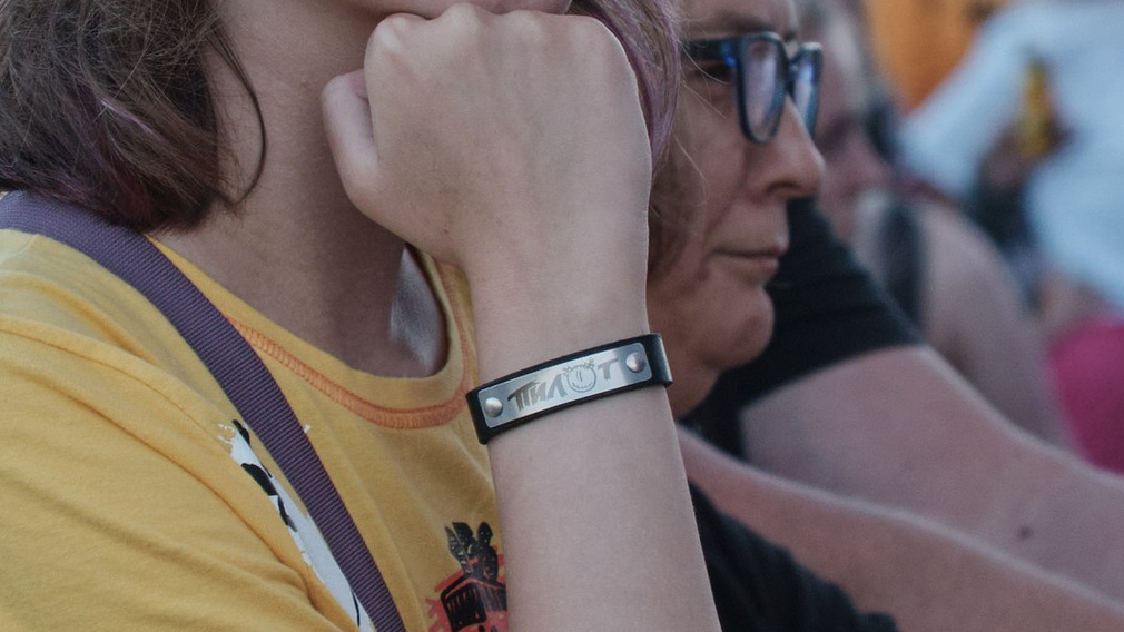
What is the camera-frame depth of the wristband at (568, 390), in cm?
299.0
